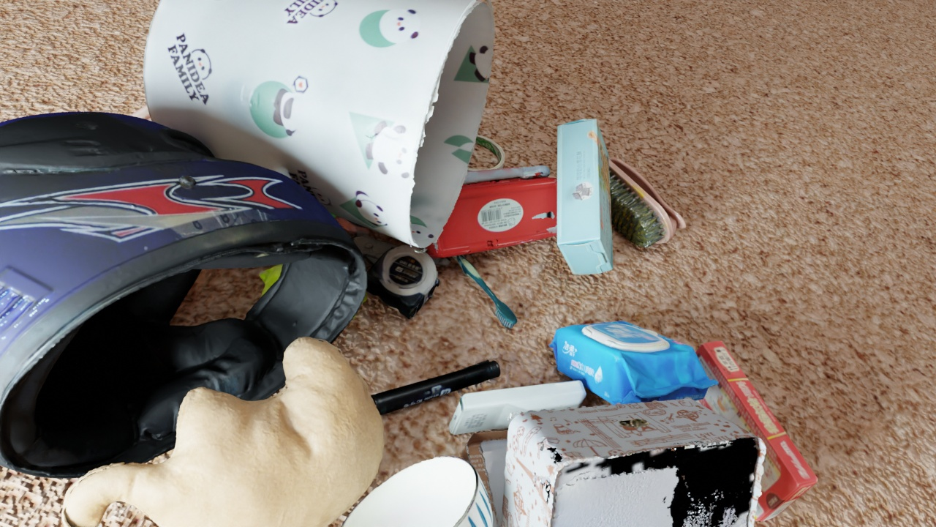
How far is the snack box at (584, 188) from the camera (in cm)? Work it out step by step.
Edges: (584, 119), (583, 275)
Physical size: about 18.4 cm
Apparent size = sqrt((584 - 583)^2 + (275 - 119)^2) = 156 px
Focal length: about 670 px
Depth = focal length * physical size / apparent size = 670 * 18.4 / 156 = 79.0 cm
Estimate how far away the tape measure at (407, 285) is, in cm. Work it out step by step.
Edges: (378, 259), (431, 296)
Physical size: about 6.8 cm
Apparent size = sqrt((431 - 378)^2 + (296 - 259)^2) = 65 px
Depth = focal length * physical size / apparent size = 670 * 6.8 / 65 = 70.1 cm
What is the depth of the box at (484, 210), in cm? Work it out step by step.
Edges: (428, 248), (556, 231)
Physical size: about 15.3 cm
Apparent size = sqrt((556 - 428)^2 + (248 - 231)^2) = 129 px
Depth = focal length * physical size / apparent size = 670 * 15.3 / 129 = 79.5 cm
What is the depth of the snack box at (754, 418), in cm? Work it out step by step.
Edges: (712, 341), (784, 509)
Physical size: about 17.2 cm
Apparent size = sqrt((784 - 712)^2 + (509 - 341)^2) = 183 px
Depth = focal length * physical size / apparent size = 670 * 17.2 / 183 = 63.0 cm
